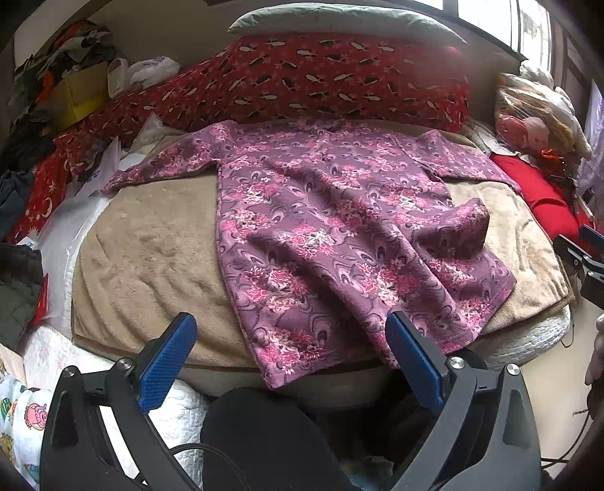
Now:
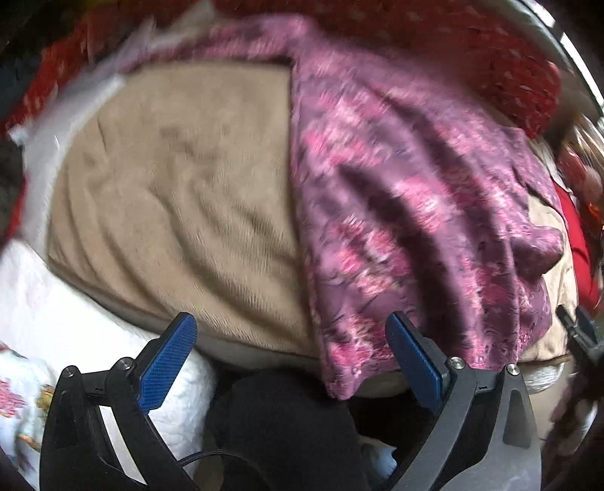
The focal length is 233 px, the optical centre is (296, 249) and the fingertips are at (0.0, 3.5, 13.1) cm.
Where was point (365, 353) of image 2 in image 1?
[293, 355]
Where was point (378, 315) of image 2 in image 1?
[291, 325]
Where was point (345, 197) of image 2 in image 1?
[250, 255]
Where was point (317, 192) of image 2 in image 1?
[231, 257]
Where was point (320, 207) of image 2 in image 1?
[234, 265]
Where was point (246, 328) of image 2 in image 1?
[209, 353]
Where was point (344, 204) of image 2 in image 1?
[249, 259]
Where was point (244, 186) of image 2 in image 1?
[194, 265]
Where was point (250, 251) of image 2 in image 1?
[202, 303]
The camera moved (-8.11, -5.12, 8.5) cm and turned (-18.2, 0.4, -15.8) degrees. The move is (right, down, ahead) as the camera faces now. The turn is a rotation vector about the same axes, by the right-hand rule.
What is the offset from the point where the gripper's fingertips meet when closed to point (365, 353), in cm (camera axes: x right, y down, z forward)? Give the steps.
Match in image 1: (293, 355)
Lens distortion: too large to triangulate
Depth by eye ~ 15.7 cm
Right of the camera ~ 5.2 cm
Down from the camera ~ 7.8 cm
Offset = (right, down, depth) - fingertips = (5.2, 7.8, 15.7) - (0.0, 3.5, 13.1) = (5.2, 4.3, 2.6) cm
Would the fingertips close on that exact spot? no
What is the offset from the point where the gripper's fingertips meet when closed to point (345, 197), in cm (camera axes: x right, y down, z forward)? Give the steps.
Match in image 1: (250, 255)
Lens distortion: small
Corrected for the turn = (250, 255) rotated by (18.2, -0.4, 15.8) degrees = (257, 166)
Disparity in x = 257 - 345 = -88 px
Pixels from centre = 257 - 296 = -39 px
Depth = (focal length * move right - pixels from centre * move ahead) / disparity = (233 * (-8.11) - (-39) * 8.5) / (-88) = (-1889.63 - (-331.5)) / (-88) = -1558.13 / (-88) = 17.7 cm
Right of the camera ~ 3.9 cm
Down from the camera ~ -4.1 cm
Offset = (right, down, depth) - fingertips = (3.9, -4.1, 17.7) - (0.0, 3.5, 13.1) = (3.9, -7.6, 4.6) cm
Would the fingertips close on that exact spot? no
